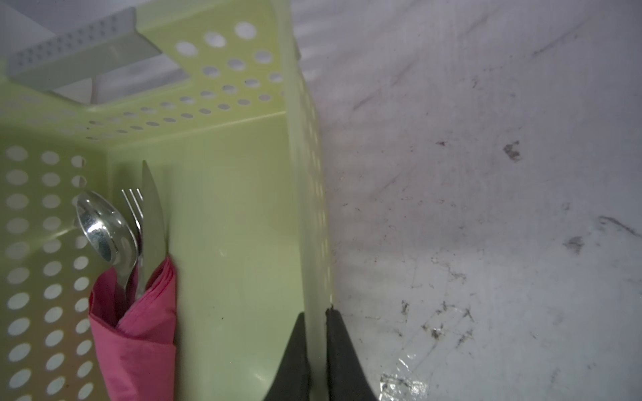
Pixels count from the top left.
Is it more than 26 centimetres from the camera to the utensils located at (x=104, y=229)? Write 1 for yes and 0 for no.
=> 0
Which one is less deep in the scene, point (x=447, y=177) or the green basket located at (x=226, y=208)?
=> Point (x=447, y=177), it seems.
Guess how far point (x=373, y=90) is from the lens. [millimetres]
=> Somewhere near 148 millimetres.
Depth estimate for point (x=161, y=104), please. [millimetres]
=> Around 146 millimetres.
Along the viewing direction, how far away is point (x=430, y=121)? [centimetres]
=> Maybe 14.0 centimetres.
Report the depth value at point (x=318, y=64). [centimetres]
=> The depth is 15.6 centimetres.
